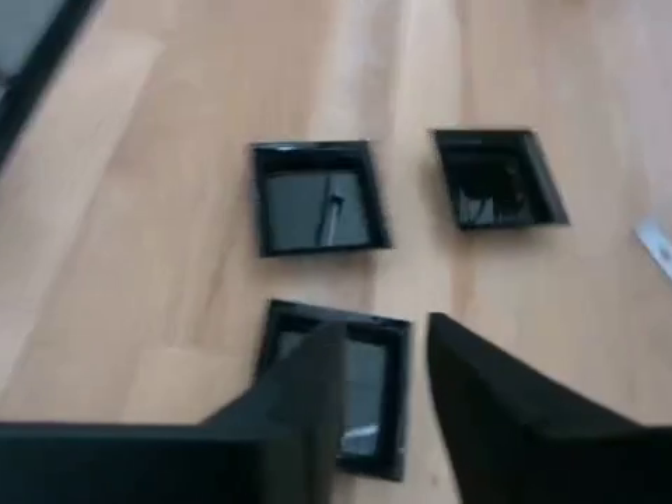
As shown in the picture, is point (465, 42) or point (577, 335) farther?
point (465, 42)

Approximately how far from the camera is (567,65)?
0.31m

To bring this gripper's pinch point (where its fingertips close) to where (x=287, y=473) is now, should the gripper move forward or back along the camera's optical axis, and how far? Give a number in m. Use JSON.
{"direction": "back", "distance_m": 0.062}

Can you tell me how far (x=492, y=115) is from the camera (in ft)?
0.90

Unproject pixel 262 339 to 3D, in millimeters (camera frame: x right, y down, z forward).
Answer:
(-30, 36, 187)

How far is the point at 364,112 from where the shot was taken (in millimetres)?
261

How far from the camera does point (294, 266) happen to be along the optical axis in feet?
0.69

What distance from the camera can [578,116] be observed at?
285 mm

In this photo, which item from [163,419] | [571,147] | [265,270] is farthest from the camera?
[571,147]

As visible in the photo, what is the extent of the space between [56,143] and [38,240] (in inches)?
2.12

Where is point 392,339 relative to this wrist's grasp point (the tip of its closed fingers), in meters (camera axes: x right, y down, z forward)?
(0.013, 0.019, 0.083)

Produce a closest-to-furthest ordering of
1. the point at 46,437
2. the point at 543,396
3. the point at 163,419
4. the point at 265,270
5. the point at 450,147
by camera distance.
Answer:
the point at 46,437 → the point at 543,396 → the point at 163,419 → the point at 265,270 → the point at 450,147

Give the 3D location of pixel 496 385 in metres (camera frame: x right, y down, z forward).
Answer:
(0.024, 0.020, 0.068)

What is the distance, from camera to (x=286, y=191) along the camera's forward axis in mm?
220

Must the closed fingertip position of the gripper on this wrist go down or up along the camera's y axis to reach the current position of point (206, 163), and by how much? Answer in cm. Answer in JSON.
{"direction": "up", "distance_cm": 6.4}

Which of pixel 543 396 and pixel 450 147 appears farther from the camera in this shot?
pixel 450 147

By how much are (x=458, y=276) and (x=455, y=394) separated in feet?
0.47

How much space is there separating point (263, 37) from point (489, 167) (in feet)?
0.52

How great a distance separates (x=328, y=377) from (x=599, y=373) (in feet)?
0.61

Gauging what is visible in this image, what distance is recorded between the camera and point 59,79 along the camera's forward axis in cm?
23.9

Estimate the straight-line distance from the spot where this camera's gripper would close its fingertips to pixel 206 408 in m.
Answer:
0.10

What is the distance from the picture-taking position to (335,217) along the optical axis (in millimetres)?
217

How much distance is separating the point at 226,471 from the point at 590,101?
334 mm

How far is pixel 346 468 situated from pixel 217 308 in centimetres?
8.4

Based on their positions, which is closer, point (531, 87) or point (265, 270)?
point (265, 270)

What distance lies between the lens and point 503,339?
0.21 metres

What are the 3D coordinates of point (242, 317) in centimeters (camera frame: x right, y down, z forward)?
(-4.0, 2.8, 19.6)
